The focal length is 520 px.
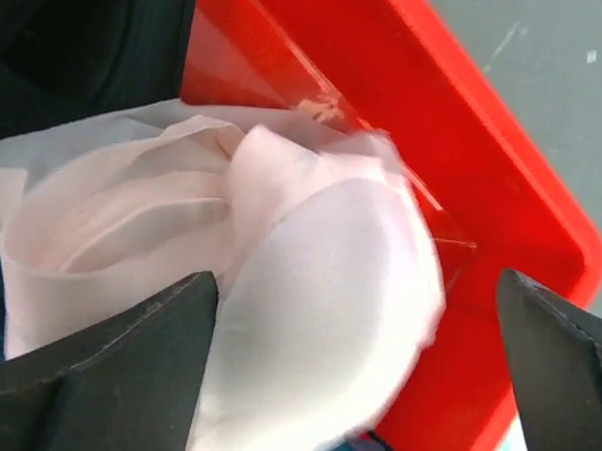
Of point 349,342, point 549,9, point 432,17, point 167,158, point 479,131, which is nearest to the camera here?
point 349,342

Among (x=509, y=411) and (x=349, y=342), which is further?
(x=509, y=411)

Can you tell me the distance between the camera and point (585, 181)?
335 millimetres

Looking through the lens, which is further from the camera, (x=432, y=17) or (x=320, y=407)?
(x=432, y=17)

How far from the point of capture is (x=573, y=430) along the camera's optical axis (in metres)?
0.093

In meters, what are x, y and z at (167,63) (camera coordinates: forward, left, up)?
(0.185, 0.046, 0.057)

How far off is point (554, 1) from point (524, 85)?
6.0 centimetres

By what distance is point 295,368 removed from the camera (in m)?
0.144

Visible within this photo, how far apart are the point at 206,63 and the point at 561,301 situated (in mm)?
186

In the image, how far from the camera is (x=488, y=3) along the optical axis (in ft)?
0.970

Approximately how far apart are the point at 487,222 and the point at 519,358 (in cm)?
15.0

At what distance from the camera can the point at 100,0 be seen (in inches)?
6.64

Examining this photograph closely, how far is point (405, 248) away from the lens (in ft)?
0.471

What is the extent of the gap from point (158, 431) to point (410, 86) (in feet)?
0.550

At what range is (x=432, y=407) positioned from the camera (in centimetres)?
24.6

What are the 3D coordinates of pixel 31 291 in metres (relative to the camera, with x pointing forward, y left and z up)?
(0.136, 0.067, -0.016)

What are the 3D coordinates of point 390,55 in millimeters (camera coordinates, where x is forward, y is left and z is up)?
(211, -37, 71)

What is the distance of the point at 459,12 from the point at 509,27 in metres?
0.039

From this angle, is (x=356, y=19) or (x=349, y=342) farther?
(x=356, y=19)

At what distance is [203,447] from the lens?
0.147 metres

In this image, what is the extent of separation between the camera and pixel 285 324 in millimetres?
144

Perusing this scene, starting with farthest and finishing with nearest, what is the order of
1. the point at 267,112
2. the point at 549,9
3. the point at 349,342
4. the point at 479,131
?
1. the point at 549,9
2. the point at 267,112
3. the point at 479,131
4. the point at 349,342
